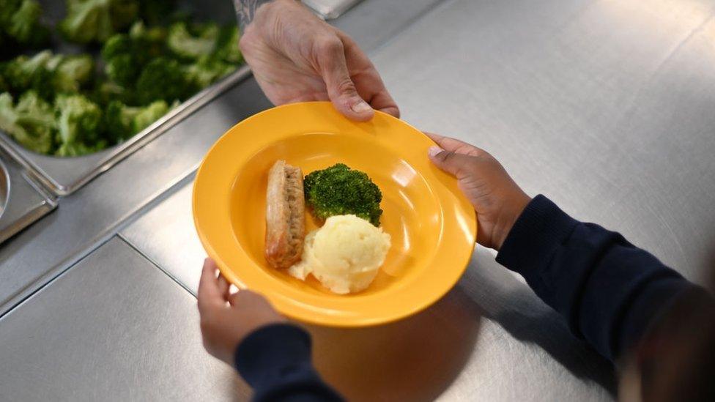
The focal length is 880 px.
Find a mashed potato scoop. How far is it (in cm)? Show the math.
Position in the image: (343, 254)
Edge pixels: (289, 272), (389, 239)
Apparent size = sqrt((389 - 289)**2 + (272 - 239)**2) = 105 px
Real size ~ 8.1 cm
Depth = focal length * real size / apparent size = 880 * 8.1 / 105 = 67.9 cm
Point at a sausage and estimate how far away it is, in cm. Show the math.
Position in the image: (284, 215)
Edge pixels: (283, 268), (285, 161)
Apparent size = sqrt((285 - 283)**2 + (268 - 161)**2) = 107 px
Real size ~ 8.4 cm
Depth = focal length * real size / apparent size = 880 * 8.4 / 107 = 69.1 cm
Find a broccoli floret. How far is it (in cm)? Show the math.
Position in the image: (343, 194)
Edge pixels: (304, 184), (379, 203)
Apparent size = sqrt((379 - 304)**2 + (203 - 184)**2) = 77 px
Real size ~ 6.3 cm
Depth = focal length * real size / apparent size = 880 * 6.3 / 77 = 72.0 cm
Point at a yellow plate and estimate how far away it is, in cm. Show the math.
Position in the image: (323, 146)
Edge pixels: (198, 172), (472, 249)
Apparent size = sqrt((472 - 198)**2 + (249 - 172)**2) = 285 px
Real size ~ 23.0 cm
Depth = focal length * real size / apparent size = 880 * 23.0 / 285 = 71.0 cm
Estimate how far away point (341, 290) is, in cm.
66.6
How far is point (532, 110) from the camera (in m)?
0.877
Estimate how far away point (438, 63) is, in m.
0.915
